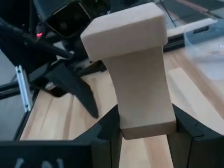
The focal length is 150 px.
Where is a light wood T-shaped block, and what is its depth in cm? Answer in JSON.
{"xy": [133, 70], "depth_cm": 8.5}
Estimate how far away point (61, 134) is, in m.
0.382
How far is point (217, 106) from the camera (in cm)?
34.4
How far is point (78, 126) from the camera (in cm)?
38.9
